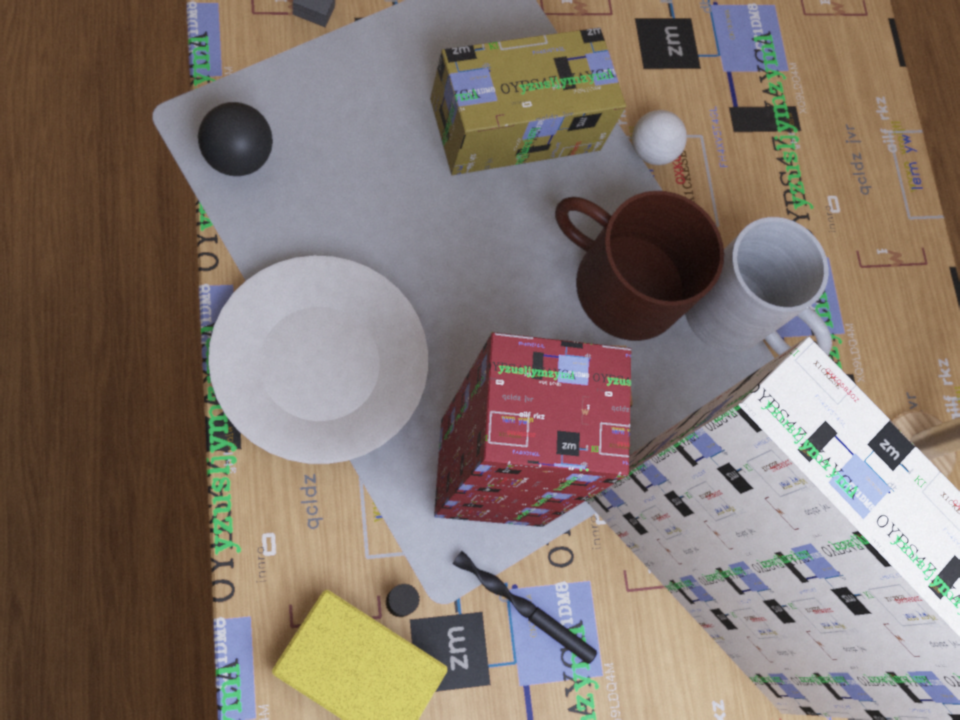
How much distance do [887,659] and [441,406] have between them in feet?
1.102

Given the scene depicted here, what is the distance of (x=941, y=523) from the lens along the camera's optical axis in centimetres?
49.1

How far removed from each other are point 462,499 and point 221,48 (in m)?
0.400

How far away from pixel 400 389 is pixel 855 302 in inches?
14.48

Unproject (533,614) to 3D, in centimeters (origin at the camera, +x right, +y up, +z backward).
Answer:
(3.6, -17.0, -71.2)

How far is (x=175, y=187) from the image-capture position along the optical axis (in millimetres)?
1622

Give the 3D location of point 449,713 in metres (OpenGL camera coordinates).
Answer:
(-0.020, -0.231, -0.696)

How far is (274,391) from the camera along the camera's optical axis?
2.404 feet

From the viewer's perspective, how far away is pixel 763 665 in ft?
2.283

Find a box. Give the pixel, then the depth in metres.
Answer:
[534,430], 0.550 metres

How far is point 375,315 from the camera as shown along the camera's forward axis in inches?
29.73

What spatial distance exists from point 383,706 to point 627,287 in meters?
0.312

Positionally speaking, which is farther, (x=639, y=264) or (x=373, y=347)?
(x=639, y=264)

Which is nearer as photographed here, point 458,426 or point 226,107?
point 458,426

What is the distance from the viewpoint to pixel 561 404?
0.556 m

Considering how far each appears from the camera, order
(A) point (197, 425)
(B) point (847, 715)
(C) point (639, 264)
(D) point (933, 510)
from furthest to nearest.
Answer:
(A) point (197, 425) → (C) point (639, 264) → (B) point (847, 715) → (D) point (933, 510)

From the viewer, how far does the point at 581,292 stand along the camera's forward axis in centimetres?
78.6

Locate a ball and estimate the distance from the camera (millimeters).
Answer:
(235,139), 732 millimeters

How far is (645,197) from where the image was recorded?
0.742 metres
